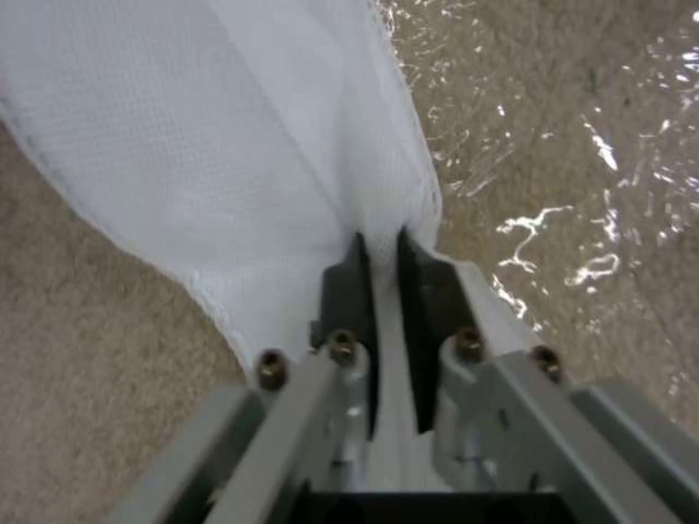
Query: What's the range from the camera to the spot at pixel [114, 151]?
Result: 126 millimeters.
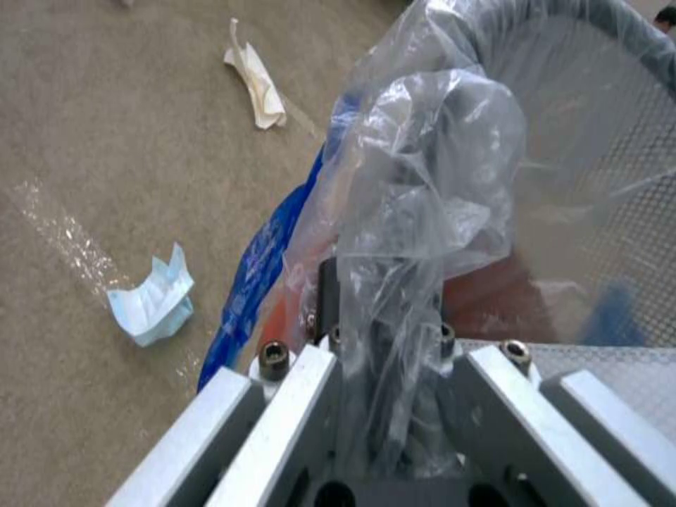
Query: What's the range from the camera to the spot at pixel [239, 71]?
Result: 823 millimeters.
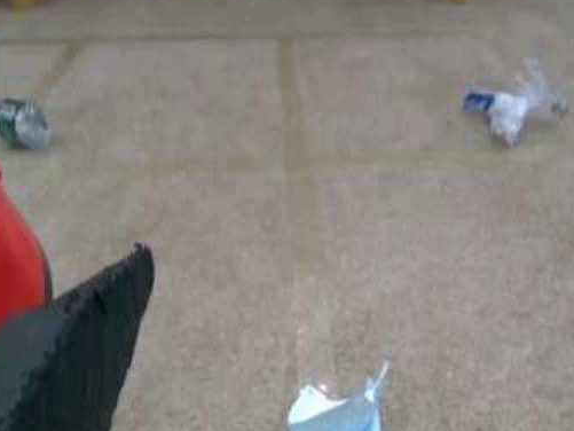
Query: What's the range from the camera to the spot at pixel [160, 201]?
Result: 913 millimeters.
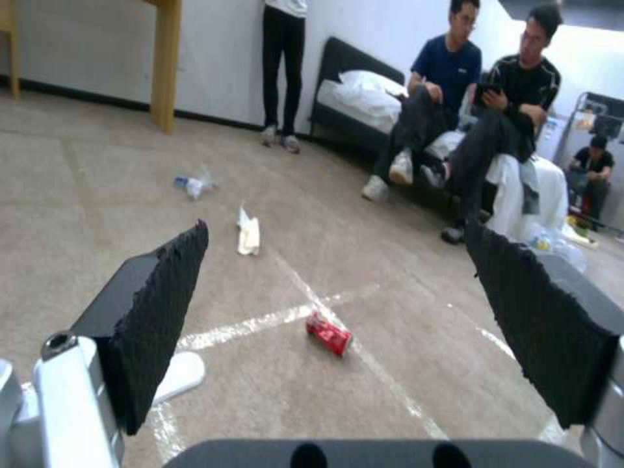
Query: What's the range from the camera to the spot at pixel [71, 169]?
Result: 1295 millimeters.
